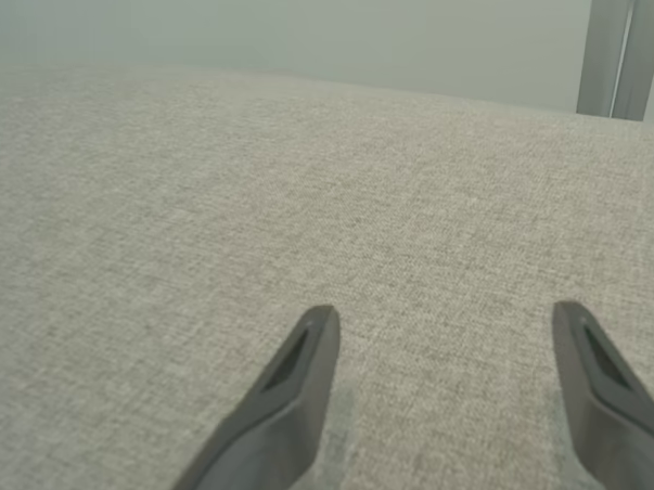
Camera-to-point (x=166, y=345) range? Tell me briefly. Maybe 0.137 m.
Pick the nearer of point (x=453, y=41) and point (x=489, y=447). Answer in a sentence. Pretty sure it's point (x=489, y=447).
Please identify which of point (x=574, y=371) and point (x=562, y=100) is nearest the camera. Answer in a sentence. The nearer one is point (x=574, y=371).
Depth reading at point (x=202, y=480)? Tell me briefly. Somewhere near 0.071 m.
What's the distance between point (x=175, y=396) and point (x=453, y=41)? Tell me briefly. ~0.561 m
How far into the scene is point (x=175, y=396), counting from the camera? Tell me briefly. Maybe 0.123 m.
